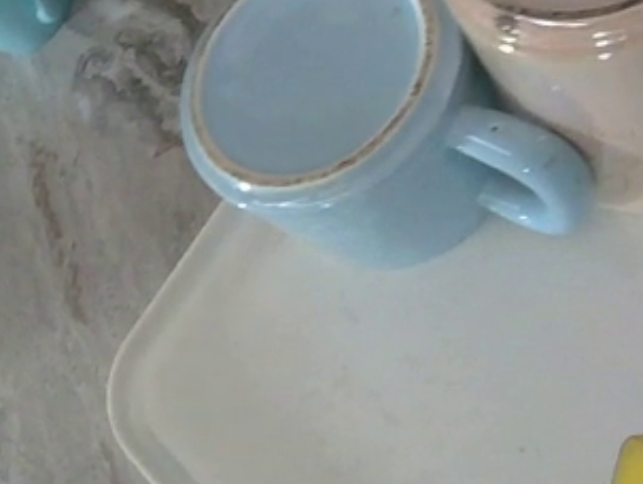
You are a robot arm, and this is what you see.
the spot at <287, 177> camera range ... 26.0 centimetres
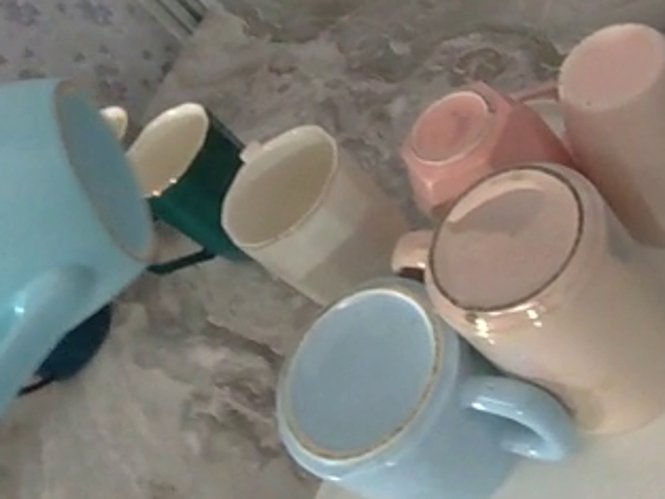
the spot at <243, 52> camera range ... 83.5 centimetres
